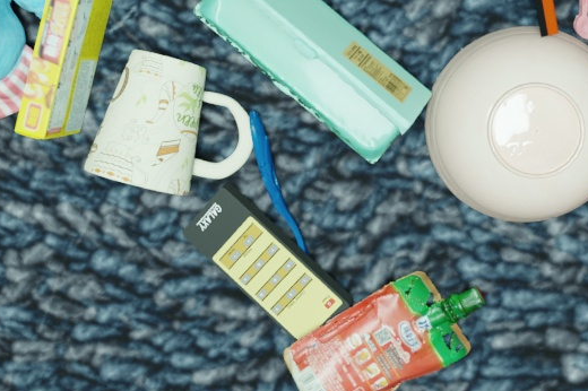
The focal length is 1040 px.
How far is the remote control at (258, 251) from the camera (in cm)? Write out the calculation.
Edge pixels: (205, 205), (326, 321)
True size across the line of sight ≈ 13.0 cm
Size in pixels = √((326 - 205)² + (321 - 205)²) = 168 px
Depth = focal length × true size / size in pixels = 1040 × 13.0 / 168 = 80.5 cm
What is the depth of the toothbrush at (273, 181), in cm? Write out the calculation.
Edge pixels: (252, 110), (302, 250)
True size across the line of sight ≈ 11.6 cm
Size in pixels = √((302 - 252)² + (250 - 110)²) = 149 px
Depth = focal length × true size / size in pixels = 1040 × 11.6 / 149 = 81.0 cm
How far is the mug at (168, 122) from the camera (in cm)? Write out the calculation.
Edge pixels: (107, 107), (250, 155)
True size across the line of sight ≈ 11.6 cm
Size in pixels = √((250 - 107)² + (155 - 107)²) = 151 px
Depth = focal length × true size / size in pixels = 1040 × 11.6 / 151 = 79.9 cm
